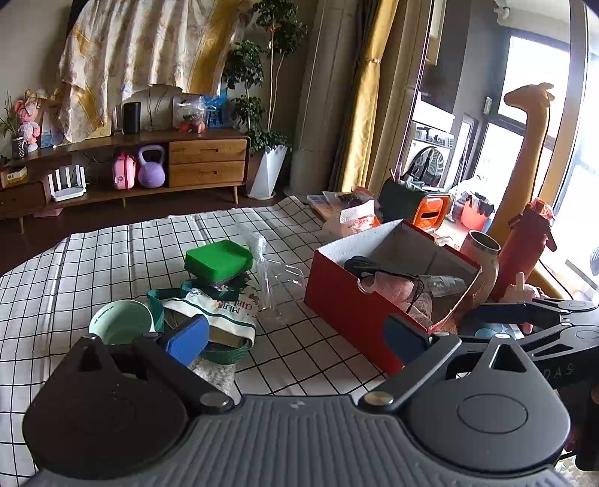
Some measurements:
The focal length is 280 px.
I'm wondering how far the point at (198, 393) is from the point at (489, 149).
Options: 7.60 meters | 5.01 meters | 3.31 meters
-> 3.31 meters
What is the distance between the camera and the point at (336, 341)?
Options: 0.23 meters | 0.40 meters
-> 0.40 meters
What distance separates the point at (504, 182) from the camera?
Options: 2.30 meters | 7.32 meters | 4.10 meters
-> 2.30 meters
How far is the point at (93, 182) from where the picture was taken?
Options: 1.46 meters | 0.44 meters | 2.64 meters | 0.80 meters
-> 1.46 meters
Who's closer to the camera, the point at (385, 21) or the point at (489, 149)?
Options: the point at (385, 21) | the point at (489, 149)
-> the point at (385, 21)
